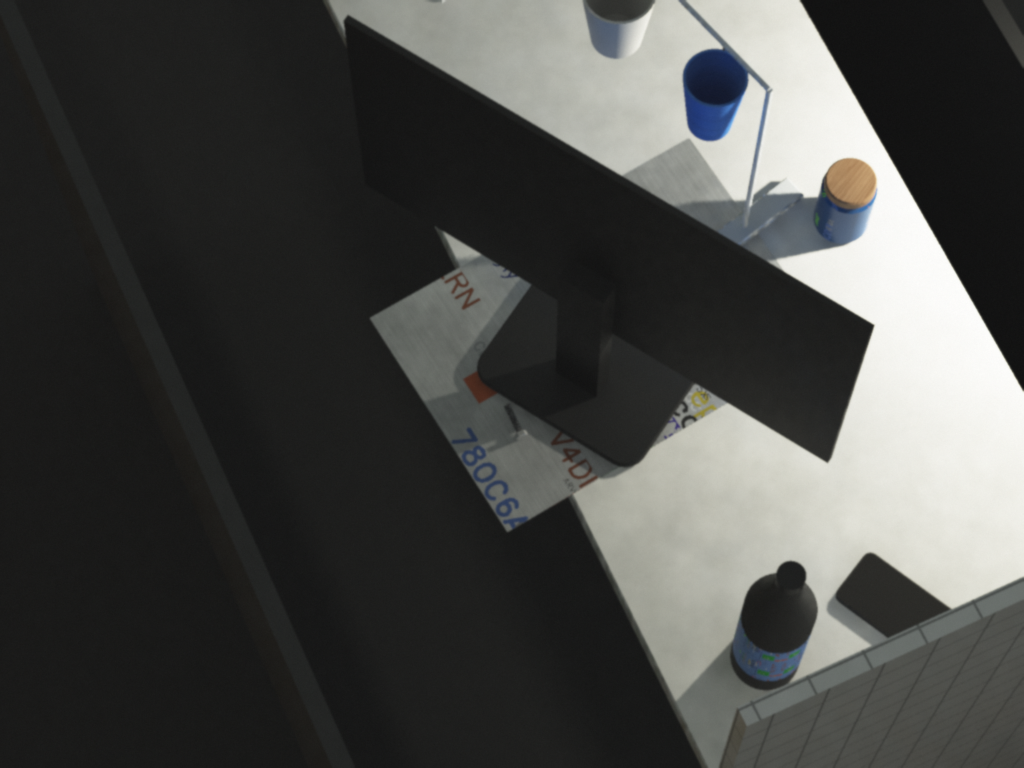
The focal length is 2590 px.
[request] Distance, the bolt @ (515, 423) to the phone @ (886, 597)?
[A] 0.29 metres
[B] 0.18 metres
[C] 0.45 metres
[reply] C
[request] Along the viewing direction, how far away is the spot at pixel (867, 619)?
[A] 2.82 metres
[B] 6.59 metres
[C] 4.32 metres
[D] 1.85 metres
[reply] A
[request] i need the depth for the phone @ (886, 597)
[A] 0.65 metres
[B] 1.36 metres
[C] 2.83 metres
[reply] C
